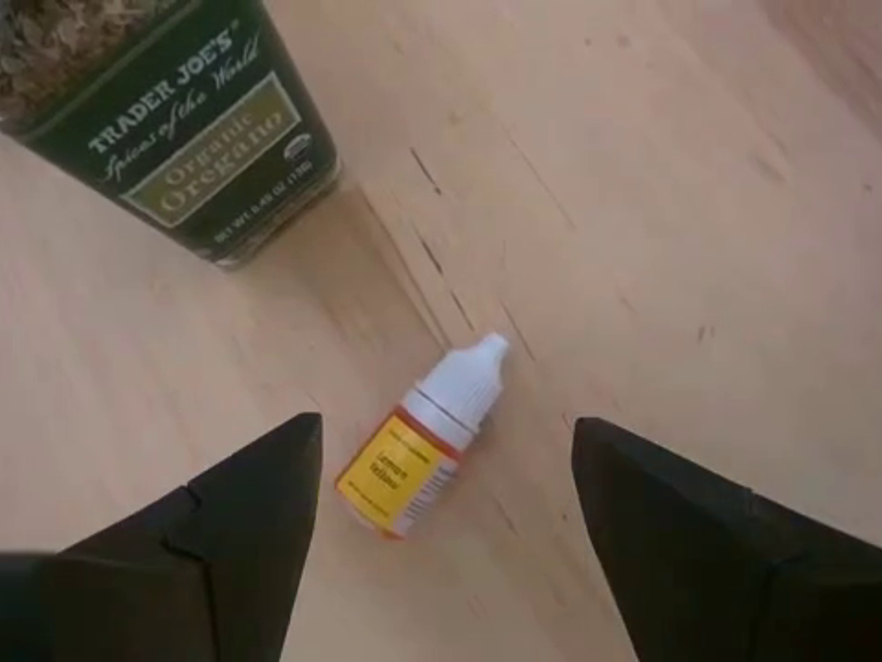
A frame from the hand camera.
[request] What's the z-distance of the orange-labelled bottle located at (418,451) from the camera, in meters?
[reply] About 0.122 m
[request] If I'm the end effector, what's the offset to the oregano jar located at (135,120) from my fingertips, in meters?
[reply] Left by 0.051 m, up by 0.054 m, back by 0.000 m
[request] If I want the fingers aimed exactly at the orange-labelled bottle located at (418,451), how do I shift them without going forward, in meters?
[reply] Left by 0.008 m, down by 0.009 m
